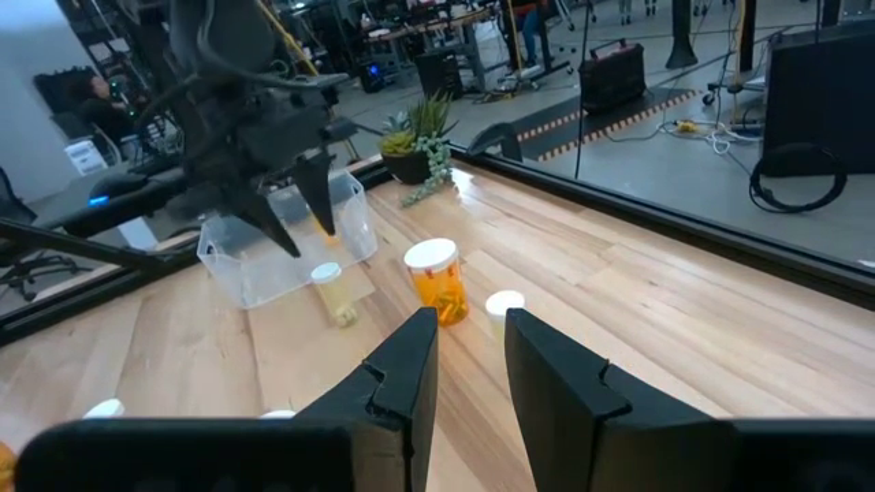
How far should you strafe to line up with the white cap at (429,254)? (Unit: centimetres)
1.6 centimetres to the left
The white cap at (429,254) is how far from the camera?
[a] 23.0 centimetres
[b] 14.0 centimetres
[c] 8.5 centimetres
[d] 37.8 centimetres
d
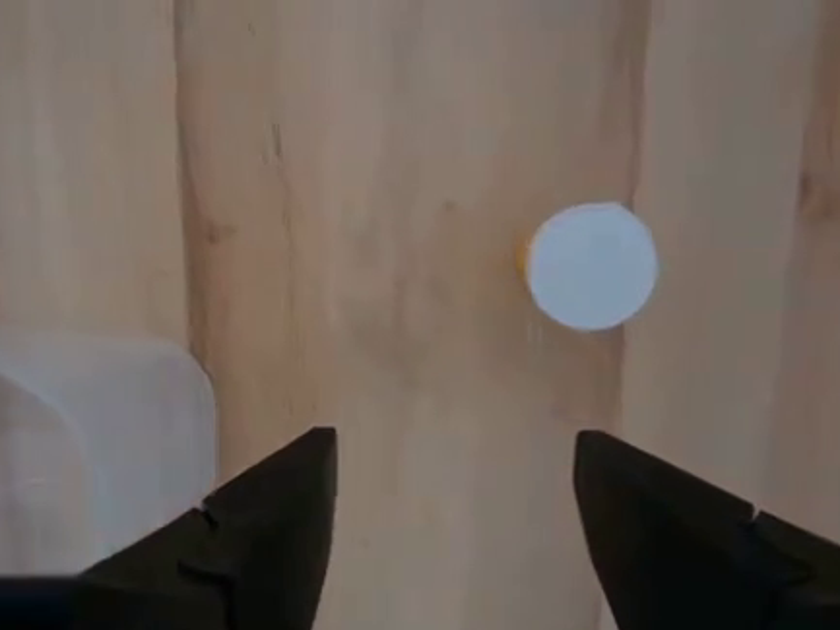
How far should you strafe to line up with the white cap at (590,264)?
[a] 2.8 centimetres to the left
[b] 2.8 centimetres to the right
b
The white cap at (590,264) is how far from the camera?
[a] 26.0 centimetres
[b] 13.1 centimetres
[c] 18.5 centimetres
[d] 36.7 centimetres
b
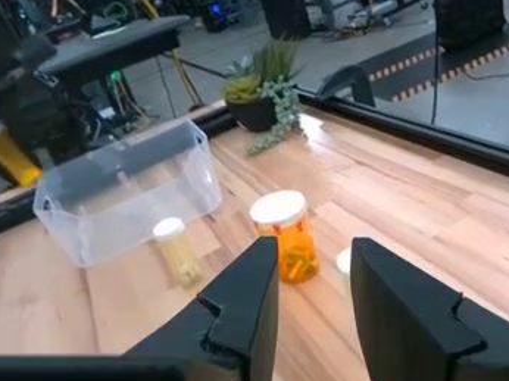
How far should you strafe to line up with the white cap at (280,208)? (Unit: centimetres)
0.8 centimetres to the left
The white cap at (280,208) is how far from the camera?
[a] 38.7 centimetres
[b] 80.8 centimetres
a
